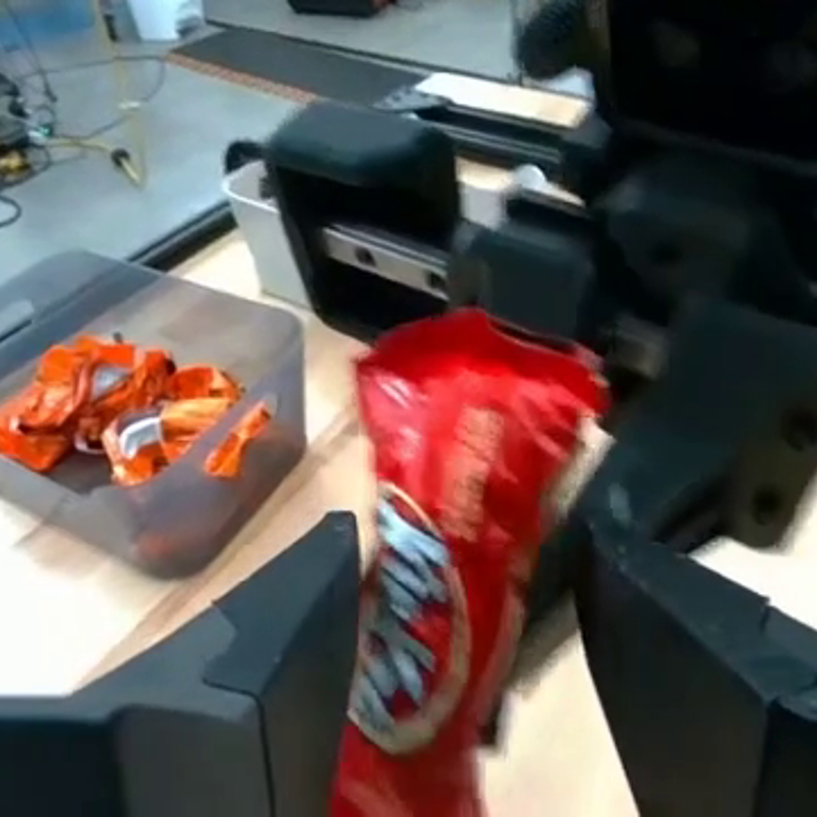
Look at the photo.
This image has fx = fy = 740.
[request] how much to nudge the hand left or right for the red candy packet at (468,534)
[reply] 0.1 centimeters left, more or less.
